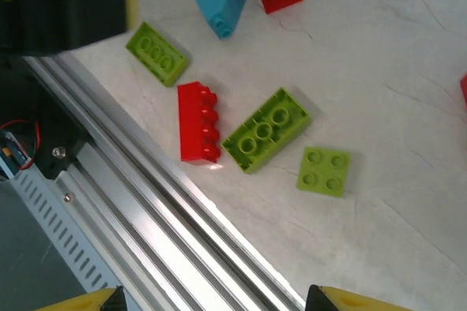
Question: If the gripper and the long green brick near (280, 120) were listed in the camera's left-to-right order, would the long green brick near (280, 120) come last?
Answer: yes

Question: Taking leftward in the camera view as positive, is the sideways position of the long green brick near (280, 120) minus that of the gripper negative or positive?
Answer: negative

Question: If the picture were mirrored top-to-bottom, would the green square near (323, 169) then sit nearer the bottom edge than the long green brick near (280, 120)?
Answer: no

Question: Which side edge, left or right, would the green square leave the frame through if it took the shortest horizontal path out?
Answer: right

Question: If detections are sorted by top-left-origin y in ascending order, which comes first, the green square or the long green brick near (280, 120)?
Answer: the long green brick

